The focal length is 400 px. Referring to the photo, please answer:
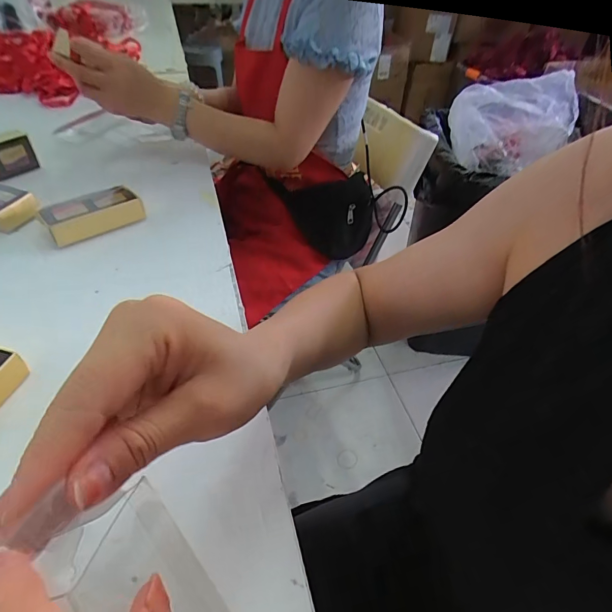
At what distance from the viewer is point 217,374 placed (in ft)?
0.55

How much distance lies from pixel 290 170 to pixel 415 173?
24.3 centimetres

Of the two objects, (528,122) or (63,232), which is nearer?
(63,232)

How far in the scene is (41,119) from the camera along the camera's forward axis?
2.666 ft

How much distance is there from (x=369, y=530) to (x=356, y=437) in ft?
2.25

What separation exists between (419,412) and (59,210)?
934 millimetres

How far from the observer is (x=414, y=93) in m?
2.50

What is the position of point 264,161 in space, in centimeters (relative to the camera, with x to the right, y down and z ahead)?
(-7.1, -24.5, 68.5)

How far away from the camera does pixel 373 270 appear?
0.36 m

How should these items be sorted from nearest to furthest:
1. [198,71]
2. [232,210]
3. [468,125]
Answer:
[232,210] → [468,125] → [198,71]

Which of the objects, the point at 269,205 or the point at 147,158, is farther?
the point at 269,205

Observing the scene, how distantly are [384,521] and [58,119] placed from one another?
3.019 feet

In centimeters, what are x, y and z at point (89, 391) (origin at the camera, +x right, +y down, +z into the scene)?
(-7.3, 2.9, 13.7)

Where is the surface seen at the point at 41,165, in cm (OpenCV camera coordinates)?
(-42.6, -22.6, 64.8)

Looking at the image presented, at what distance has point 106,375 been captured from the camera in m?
0.14

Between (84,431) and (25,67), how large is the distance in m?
1.07

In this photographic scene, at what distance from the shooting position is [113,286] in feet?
1.55

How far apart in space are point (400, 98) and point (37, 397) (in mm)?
2753

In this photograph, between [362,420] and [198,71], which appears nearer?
[362,420]

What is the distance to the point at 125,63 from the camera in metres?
0.53

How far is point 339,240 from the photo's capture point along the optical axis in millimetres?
819

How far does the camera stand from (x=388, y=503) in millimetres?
453

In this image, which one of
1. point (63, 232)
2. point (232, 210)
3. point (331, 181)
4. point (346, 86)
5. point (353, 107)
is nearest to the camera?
point (63, 232)
